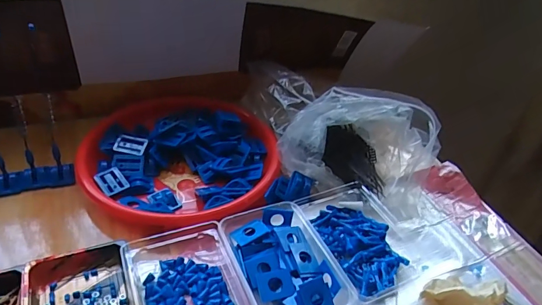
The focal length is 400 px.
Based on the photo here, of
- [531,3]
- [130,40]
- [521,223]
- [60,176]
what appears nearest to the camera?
[60,176]

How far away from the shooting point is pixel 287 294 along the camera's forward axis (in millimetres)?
453

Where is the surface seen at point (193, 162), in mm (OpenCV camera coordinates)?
(-124, 15, 635)

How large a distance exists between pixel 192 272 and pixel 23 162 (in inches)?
12.70

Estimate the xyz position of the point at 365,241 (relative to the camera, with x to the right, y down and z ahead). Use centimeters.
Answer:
(12.4, 11.7, 52.7)

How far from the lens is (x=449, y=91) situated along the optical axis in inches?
57.88

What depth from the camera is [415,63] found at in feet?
4.893

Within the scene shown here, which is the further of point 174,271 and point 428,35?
point 428,35

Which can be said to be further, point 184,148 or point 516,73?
point 516,73

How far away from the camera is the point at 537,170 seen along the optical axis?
4.625 ft

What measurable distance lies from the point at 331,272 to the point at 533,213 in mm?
1390

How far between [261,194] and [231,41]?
1.141 ft

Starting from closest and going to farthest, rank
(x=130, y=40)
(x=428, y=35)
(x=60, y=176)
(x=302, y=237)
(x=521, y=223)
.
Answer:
(x=302, y=237) → (x=60, y=176) → (x=130, y=40) → (x=428, y=35) → (x=521, y=223)

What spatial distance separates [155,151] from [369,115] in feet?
1.111

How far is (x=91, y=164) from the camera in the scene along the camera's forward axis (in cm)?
60.2

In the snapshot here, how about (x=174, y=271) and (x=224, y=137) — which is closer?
(x=174, y=271)

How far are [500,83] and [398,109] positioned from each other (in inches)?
35.39

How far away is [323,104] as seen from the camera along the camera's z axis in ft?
2.084

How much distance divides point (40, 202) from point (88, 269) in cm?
15.5

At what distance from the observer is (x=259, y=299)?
1.472 ft

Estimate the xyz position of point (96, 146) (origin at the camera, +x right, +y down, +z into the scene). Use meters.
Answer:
(-0.274, -0.010, 0.627)

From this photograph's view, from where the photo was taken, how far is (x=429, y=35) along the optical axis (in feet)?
4.631

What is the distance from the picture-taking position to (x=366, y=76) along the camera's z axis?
103.3 cm
